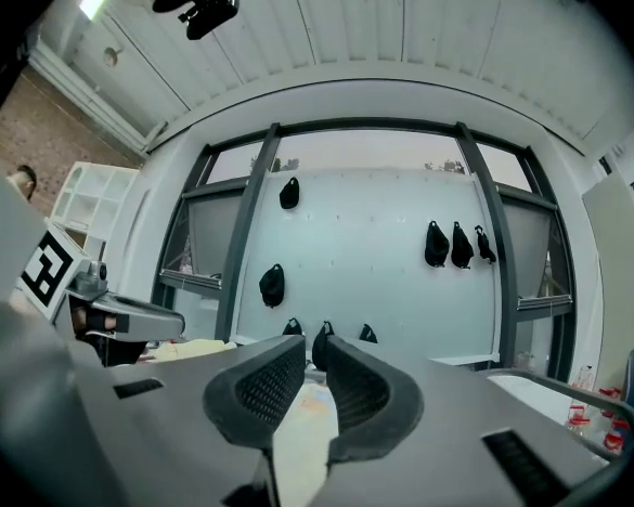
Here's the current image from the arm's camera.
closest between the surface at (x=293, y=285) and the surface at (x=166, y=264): surface at (x=293, y=285)
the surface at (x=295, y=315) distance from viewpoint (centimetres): 90
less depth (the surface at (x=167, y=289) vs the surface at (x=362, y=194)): surface at (x=362, y=194)
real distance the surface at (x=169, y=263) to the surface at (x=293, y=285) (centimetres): 126
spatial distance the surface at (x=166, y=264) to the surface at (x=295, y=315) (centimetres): 131
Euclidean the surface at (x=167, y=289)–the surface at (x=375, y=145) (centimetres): 223
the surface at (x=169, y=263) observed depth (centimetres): 122
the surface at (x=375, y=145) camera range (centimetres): 114
